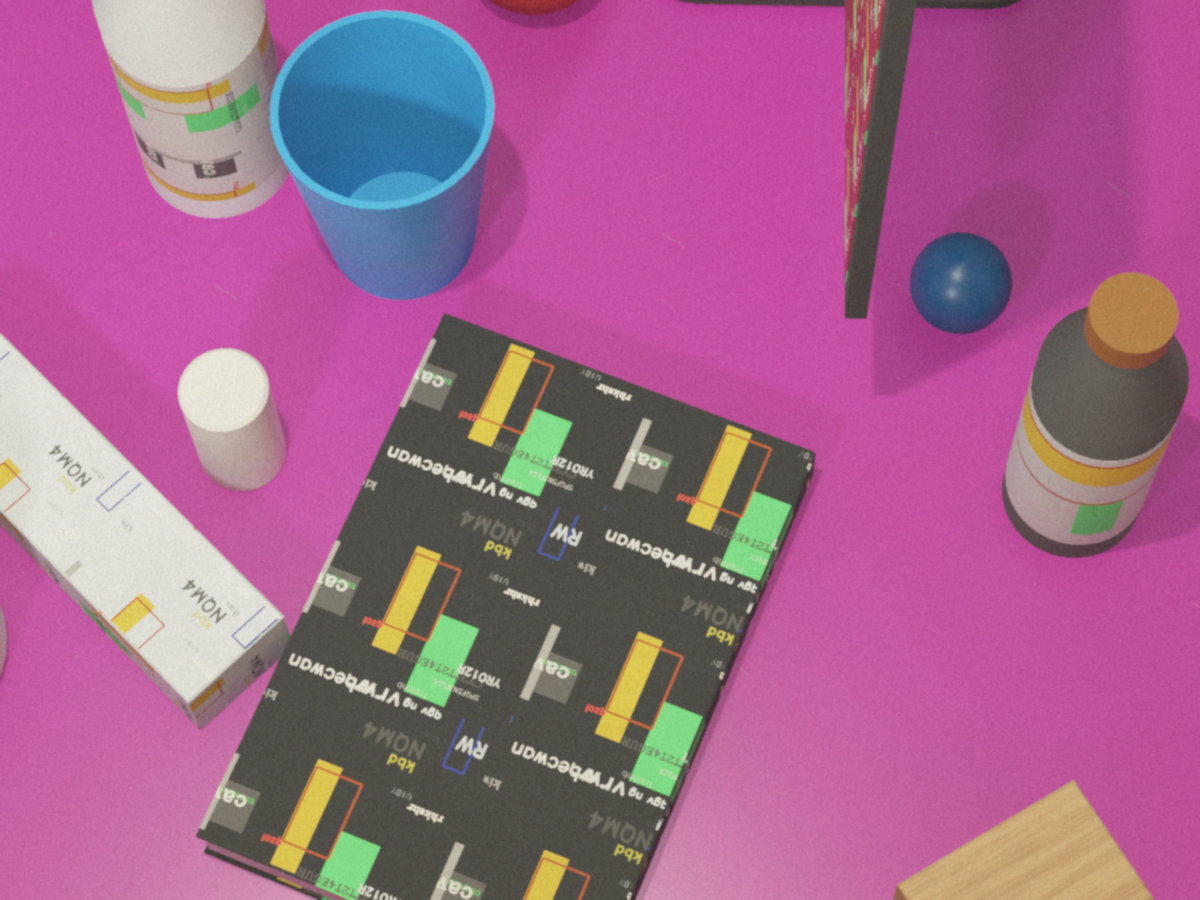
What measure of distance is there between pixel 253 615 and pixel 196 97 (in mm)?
193

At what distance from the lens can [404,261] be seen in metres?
1.193

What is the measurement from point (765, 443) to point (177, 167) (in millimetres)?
253

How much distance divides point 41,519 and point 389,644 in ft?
0.455

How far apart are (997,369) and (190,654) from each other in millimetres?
333

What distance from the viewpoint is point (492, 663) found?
115.6 centimetres

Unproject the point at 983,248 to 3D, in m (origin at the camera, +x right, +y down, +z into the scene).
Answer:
(0.148, -0.078, 1.201)

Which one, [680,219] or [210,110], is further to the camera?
[680,219]

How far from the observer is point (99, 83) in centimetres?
127.6

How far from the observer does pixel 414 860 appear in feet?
3.701

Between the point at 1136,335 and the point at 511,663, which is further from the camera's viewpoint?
the point at 511,663

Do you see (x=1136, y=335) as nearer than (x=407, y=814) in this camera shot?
Yes

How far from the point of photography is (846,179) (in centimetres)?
112.9

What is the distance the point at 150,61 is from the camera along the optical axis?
1.136m

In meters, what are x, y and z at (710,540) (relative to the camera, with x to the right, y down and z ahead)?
(0.042, 0.034, 1.173)

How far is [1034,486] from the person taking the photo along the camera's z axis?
115.0 centimetres

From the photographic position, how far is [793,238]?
4.086 ft

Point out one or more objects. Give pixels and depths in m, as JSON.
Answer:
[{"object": "bottle", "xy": [1097, 419], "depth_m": 1.079}, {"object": "cylinder", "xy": [232, 419], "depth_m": 1.150}]
